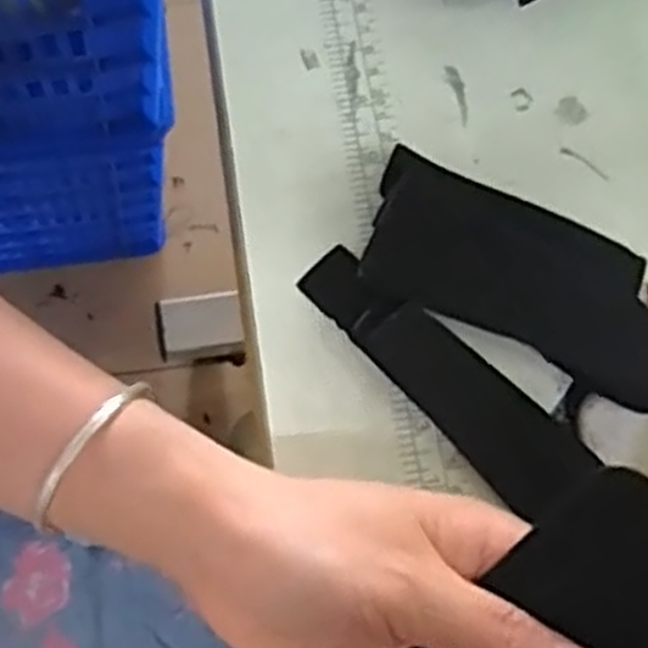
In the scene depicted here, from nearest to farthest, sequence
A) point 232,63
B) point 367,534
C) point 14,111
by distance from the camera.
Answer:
point 367,534 < point 232,63 < point 14,111

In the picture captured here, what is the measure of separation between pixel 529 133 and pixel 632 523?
17.0 centimetres

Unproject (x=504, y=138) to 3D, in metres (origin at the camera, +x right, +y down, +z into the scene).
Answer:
(0.072, -0.078, 0.375)

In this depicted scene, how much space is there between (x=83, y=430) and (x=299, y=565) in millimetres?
84

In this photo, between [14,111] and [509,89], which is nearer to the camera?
[509,89]

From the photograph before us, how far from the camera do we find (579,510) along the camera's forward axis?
276 millimetres

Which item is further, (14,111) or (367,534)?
(14,111)

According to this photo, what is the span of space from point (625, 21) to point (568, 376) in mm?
154

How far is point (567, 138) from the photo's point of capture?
379 millimetres

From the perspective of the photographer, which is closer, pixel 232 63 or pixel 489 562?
pixel 489 562

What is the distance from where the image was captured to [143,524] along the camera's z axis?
0.981ft

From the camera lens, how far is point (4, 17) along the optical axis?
516mm

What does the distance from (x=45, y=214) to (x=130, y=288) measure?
0.760ft

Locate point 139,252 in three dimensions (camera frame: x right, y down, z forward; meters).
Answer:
(-0.233, -0.090, 1.091)

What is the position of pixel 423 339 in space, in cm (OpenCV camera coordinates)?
(3.5, 0.4, 34.2)

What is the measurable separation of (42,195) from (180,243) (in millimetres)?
299

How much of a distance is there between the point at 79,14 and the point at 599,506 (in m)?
0.423

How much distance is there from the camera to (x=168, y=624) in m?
0.418

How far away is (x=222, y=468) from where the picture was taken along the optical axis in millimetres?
297

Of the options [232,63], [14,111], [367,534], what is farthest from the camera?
[14,111]

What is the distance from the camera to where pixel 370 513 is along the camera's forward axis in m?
0.283

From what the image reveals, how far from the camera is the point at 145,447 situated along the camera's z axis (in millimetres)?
299

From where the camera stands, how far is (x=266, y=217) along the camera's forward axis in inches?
13.83
